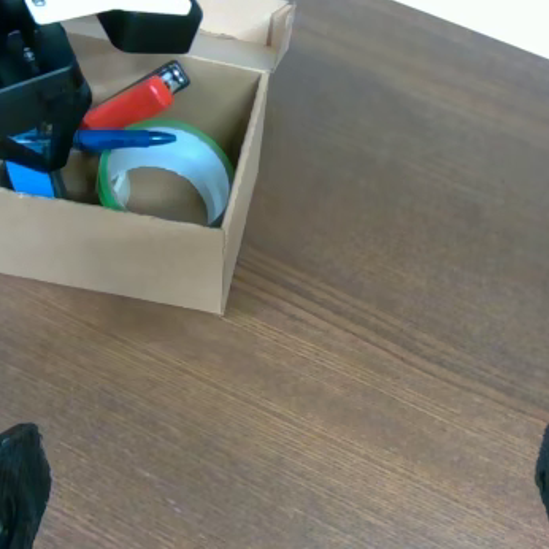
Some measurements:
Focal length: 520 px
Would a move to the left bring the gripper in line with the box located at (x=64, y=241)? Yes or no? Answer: yes
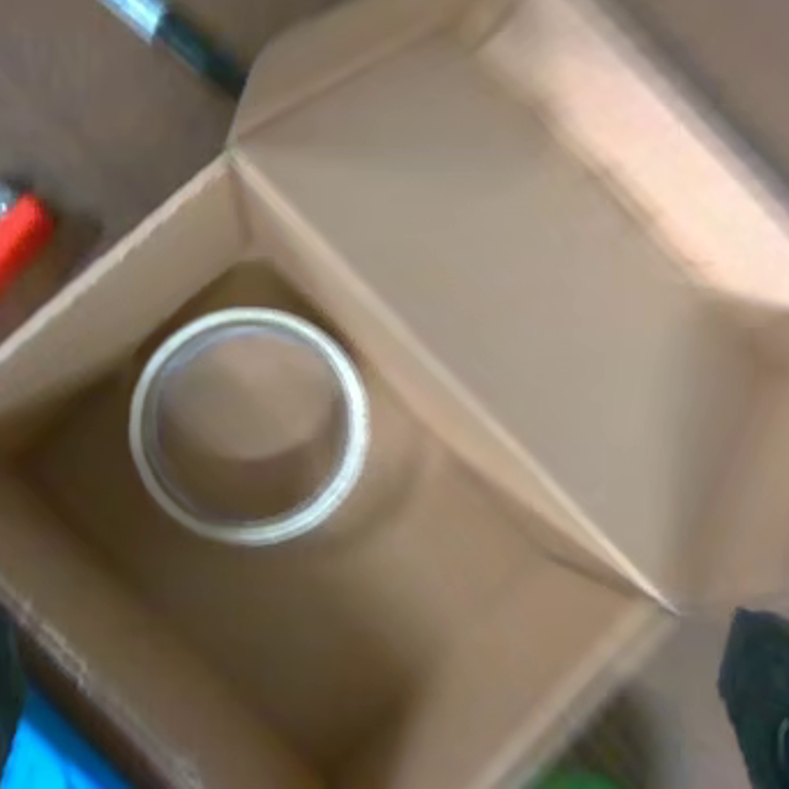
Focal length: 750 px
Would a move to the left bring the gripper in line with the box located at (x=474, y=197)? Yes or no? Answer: no
